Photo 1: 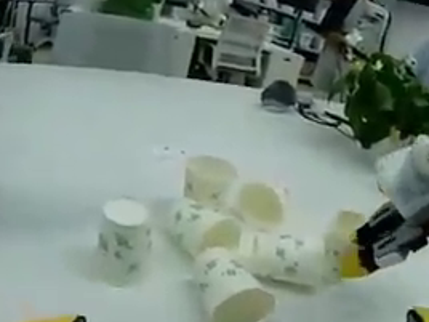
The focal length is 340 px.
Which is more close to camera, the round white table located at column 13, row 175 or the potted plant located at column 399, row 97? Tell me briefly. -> Pretty sure it's the round white table.
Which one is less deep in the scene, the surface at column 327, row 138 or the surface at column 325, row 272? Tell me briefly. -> The surface at column 325, row 272 is closest.
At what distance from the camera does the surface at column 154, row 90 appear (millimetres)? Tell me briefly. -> The surface at column 154, row 90 sits about 1028mm away.
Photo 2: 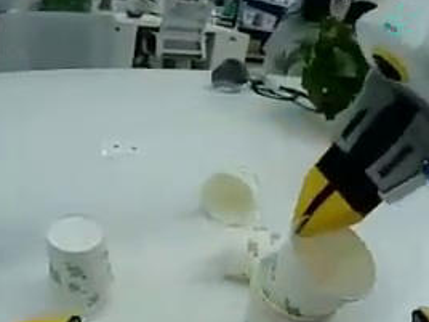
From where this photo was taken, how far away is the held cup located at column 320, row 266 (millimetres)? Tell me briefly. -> 223mm or so.
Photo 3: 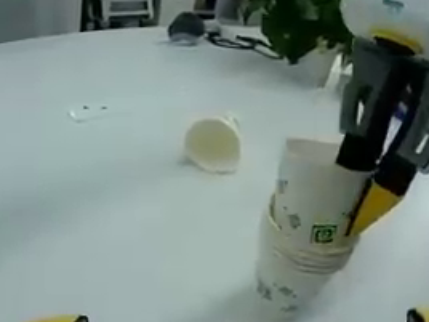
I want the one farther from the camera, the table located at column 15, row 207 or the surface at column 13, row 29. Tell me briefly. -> That's the surface at column 13, row 29.
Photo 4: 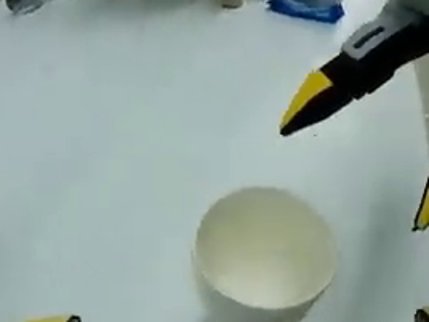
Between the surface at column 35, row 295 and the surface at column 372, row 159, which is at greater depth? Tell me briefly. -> The surface at column 372, row 159 is further away.
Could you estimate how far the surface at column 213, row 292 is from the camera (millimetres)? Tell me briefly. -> About 154mm from the camera.
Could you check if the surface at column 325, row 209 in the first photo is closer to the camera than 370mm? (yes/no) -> no
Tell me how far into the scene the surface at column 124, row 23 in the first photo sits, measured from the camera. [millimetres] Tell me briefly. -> That's 1090mm.
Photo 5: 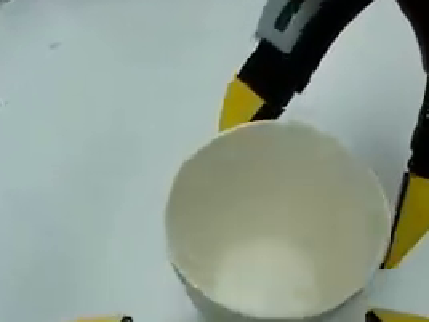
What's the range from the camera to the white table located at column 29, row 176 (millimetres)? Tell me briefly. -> 270mm or so.
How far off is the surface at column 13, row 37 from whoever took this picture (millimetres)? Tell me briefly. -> That's 458mm.
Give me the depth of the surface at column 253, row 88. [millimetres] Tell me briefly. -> The surface at column 253, row 88 sits about 153mm away.
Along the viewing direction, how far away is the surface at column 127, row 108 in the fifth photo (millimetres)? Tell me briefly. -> 313mm.
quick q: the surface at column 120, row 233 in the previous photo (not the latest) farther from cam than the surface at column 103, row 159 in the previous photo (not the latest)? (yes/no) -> no
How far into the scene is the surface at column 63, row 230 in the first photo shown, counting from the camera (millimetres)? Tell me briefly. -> 414mm, roughly.
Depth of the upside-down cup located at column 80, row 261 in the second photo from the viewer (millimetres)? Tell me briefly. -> Looks like 259mm.
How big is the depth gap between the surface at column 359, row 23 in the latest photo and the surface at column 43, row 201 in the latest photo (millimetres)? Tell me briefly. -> I'd say 136mm.
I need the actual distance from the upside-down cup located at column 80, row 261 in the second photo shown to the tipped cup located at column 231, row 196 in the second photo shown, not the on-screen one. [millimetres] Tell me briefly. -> About 240mm apart.
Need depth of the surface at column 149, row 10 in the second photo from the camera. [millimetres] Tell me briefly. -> Looks like 3147mm.
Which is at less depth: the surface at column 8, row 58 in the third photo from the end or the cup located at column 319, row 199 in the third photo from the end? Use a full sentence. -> The cup located at column 319, row 199 in the third photo from the end is closest.
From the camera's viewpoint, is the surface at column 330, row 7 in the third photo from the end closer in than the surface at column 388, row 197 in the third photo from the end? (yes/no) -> no
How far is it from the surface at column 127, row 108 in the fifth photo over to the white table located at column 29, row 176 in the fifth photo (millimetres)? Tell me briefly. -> Estimated: 113mm.
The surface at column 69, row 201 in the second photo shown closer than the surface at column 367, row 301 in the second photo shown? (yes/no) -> no
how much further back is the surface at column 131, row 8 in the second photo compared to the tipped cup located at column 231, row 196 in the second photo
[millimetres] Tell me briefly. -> Roughly 2586mm farther from the camera.
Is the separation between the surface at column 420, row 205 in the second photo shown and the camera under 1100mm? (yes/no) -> yes
